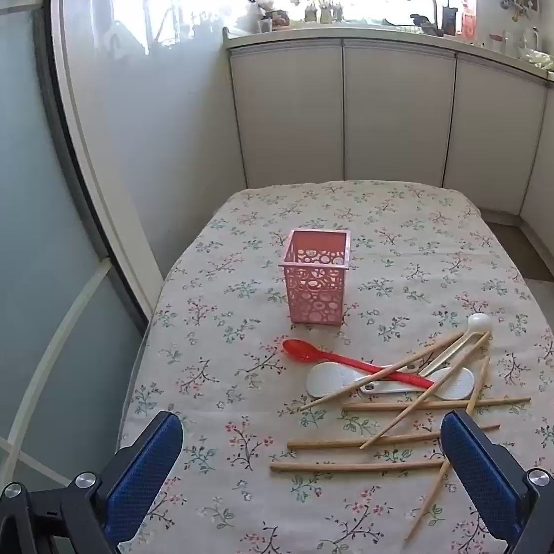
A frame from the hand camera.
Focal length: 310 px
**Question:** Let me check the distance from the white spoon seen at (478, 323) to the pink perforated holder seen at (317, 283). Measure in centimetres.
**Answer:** About 23.4 centimetres.

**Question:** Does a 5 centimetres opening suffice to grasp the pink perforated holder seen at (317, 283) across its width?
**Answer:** No.

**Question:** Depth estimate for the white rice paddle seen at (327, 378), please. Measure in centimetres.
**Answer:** About 35.1 centimetres.

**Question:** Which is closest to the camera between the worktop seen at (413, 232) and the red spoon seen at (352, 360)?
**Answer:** The red spoon.

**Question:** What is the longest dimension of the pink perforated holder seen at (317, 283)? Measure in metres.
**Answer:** About 0.125 metres.

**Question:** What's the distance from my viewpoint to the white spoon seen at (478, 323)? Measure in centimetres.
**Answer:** About 39.3 centimetres.

